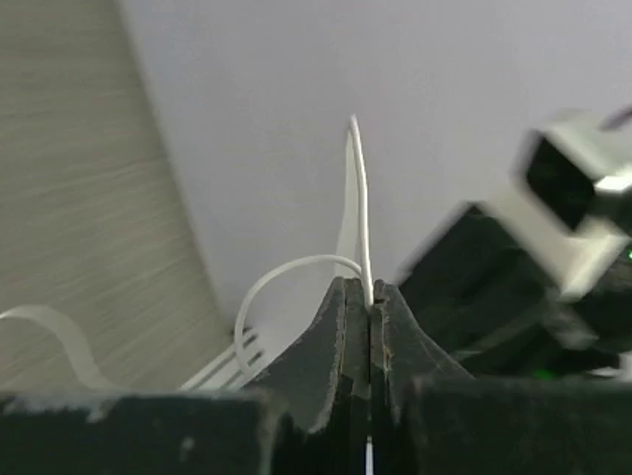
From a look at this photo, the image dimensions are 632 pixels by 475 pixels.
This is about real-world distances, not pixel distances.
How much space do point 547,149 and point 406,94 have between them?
21.24 inches

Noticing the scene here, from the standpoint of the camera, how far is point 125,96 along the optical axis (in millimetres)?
817

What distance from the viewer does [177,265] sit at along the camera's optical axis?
0.843 metres

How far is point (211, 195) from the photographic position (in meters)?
0.912

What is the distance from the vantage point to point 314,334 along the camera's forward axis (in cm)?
10.4

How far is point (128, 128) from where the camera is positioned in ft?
2.658

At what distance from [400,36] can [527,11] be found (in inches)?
6.41

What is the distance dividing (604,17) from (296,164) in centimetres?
44.7

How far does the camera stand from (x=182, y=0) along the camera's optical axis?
0.854 m

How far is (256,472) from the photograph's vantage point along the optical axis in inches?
1.31

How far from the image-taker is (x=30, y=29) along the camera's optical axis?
698mm

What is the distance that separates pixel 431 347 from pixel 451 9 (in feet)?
2.338

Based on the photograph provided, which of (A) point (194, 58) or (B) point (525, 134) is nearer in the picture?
(B) point (525, 134)

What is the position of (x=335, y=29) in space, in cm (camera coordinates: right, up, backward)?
(2.6, 28.1, -78.1)

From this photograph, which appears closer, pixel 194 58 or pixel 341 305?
pixel 341 305

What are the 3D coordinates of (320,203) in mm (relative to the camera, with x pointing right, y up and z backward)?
(8, 50, -850)

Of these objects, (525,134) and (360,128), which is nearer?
(525,134)

